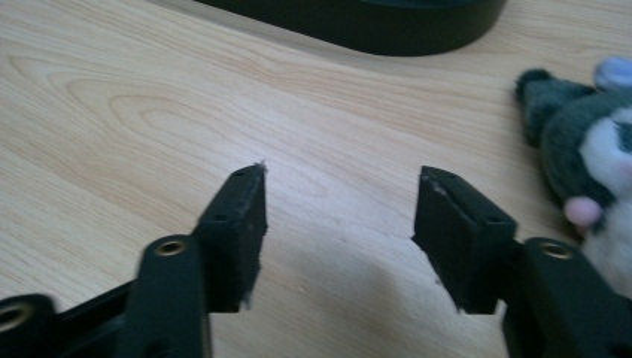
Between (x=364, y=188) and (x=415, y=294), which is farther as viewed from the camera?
(x=364, y=188)

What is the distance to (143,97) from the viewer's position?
0.170 m

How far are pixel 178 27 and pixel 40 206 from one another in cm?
12.8

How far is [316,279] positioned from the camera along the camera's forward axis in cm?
12.1

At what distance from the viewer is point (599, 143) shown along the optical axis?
0.108m

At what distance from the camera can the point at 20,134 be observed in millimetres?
157

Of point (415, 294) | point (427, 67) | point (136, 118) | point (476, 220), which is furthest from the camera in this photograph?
point (427, 67)

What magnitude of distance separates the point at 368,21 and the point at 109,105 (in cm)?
14.3

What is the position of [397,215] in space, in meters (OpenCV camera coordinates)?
(0.034, 0.015, 0.135)

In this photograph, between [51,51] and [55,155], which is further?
[51,51]

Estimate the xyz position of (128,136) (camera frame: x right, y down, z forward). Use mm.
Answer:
(-90, -20, 156)

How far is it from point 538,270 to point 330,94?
0.432 feet

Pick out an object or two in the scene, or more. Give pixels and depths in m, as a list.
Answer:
- plush doll (588,172): 0.110 m

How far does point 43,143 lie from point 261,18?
5.38 inches

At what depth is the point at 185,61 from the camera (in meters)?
0.185

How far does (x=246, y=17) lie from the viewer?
0.678ft

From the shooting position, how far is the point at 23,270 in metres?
0.123

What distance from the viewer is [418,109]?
6.55 inches
